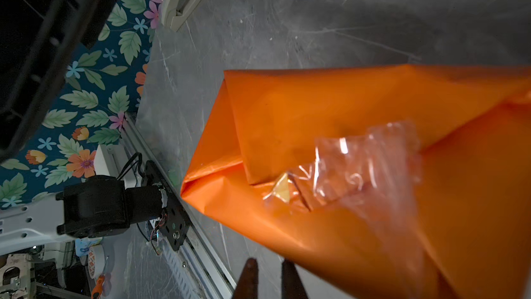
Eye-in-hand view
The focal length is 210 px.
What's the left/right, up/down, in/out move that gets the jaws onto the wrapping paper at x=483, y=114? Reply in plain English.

Approximately 5.7 cm to the right, 7.0 cm up and 0.8 cm back.

